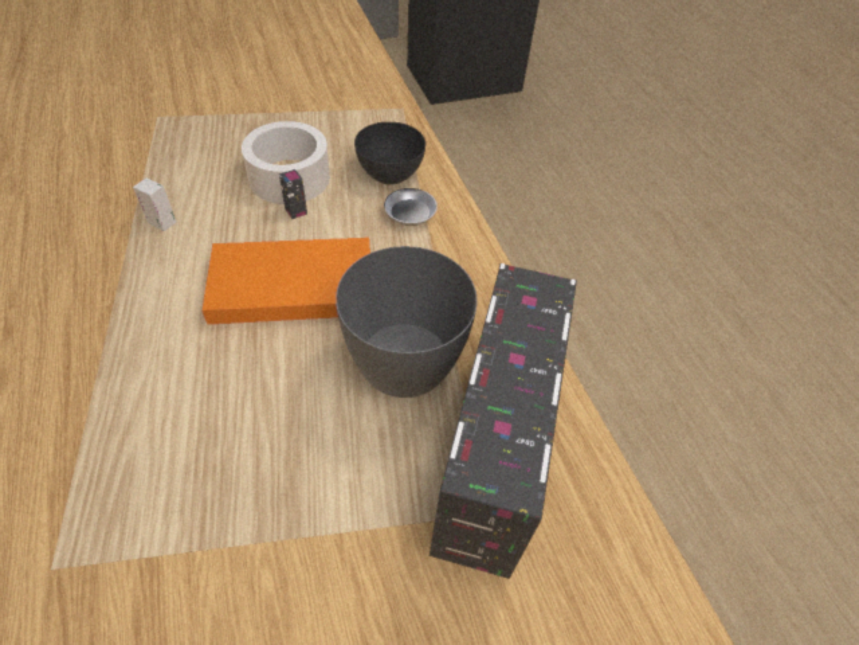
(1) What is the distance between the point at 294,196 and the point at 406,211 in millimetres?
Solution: 131 mm
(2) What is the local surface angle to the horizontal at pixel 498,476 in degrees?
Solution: 0 degrees
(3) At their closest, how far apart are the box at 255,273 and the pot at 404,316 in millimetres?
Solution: 13 mm
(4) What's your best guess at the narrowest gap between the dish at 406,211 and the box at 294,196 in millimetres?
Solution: 90 mm
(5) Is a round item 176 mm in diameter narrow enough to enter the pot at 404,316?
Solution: No
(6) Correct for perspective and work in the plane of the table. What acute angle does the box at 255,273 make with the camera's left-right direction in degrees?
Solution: 6 degrees
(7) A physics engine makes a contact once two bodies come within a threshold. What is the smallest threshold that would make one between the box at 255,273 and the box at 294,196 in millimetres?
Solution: 58 mm
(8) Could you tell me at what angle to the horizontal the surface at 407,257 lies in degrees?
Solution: 87 degrees
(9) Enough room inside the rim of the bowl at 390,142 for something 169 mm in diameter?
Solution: No
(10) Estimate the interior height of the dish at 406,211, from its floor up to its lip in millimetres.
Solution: 10 mm
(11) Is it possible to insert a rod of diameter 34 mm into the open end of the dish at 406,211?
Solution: Yes
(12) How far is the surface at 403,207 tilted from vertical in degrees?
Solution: 89 degrees
